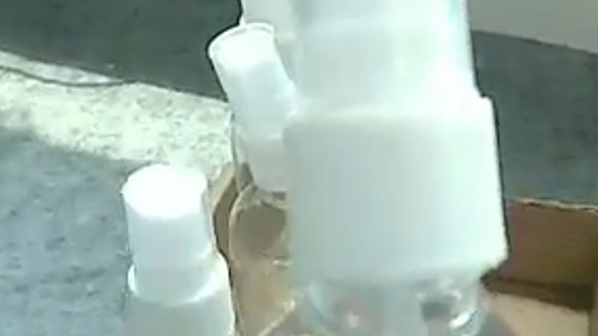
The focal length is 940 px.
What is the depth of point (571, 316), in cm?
35.6
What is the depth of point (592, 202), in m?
0.41
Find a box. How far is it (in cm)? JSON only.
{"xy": [561, 288], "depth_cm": 36.4}
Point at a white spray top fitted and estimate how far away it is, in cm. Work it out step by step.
Pixel: (389, 139)
Endpoints: (294, 67), (470, 57)
Apparent span = √((470 − 294)² + (67 − 57)²) = 176 px
True span ≈ 1.9 cm
Distance = focal length × true span ÷ apparent span = 940 × 1.9 ÷ 176 = 10.1 cm
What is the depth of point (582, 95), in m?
0.47
